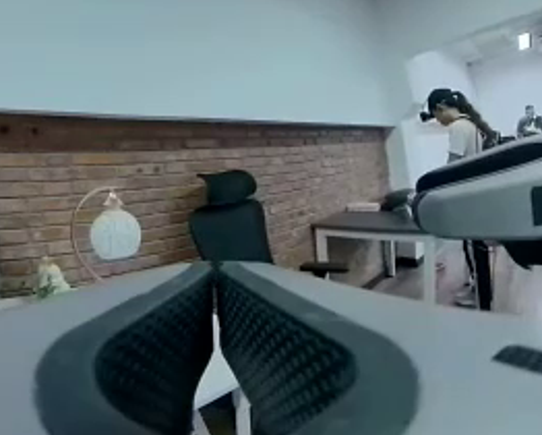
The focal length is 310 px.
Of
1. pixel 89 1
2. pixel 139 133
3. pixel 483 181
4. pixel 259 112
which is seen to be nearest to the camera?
pixel 483 181

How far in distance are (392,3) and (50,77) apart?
128.95 inches

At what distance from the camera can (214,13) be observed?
4.392 ft

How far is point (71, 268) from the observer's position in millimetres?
1111

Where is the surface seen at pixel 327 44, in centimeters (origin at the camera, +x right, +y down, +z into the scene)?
(47.7, -126.8, 211.4)

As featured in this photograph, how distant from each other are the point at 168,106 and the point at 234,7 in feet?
2.510

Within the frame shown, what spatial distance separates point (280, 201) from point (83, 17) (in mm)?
1476

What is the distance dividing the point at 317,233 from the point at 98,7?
1.848 m

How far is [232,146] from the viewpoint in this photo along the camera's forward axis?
5.438 ft

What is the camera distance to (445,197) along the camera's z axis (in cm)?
16.4

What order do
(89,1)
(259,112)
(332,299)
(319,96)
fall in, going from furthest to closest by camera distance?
(319,96) > (259,112) > (89,1) > (332,299)

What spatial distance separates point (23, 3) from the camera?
707 mm

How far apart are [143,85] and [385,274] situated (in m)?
2.724

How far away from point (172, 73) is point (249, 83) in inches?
18.81

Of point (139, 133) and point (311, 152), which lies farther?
point (311, 152)

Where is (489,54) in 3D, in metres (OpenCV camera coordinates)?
(3.073, -1.926, 3.511)

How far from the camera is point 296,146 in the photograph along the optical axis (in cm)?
205.2

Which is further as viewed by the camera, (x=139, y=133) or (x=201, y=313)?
(x=139, y=133)

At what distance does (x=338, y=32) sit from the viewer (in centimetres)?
223.3

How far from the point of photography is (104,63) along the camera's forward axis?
98.2 cm

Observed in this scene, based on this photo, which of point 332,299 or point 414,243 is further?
point 414,243

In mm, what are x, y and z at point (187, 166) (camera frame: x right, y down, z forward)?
(-402, -233, 1461)

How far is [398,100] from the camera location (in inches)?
115.12
